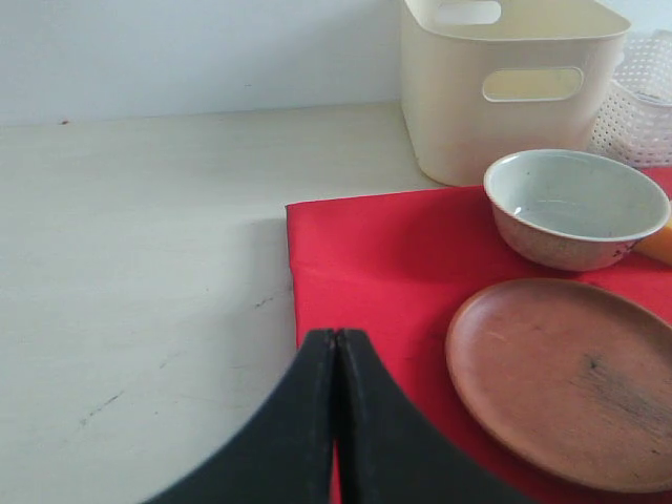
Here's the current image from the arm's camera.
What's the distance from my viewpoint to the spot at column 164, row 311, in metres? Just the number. 0.372
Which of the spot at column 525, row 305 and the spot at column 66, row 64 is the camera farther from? spot at column 66, row 64
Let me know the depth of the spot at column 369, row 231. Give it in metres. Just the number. 0.428
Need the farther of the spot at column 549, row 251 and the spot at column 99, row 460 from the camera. spot at column 549, row 251
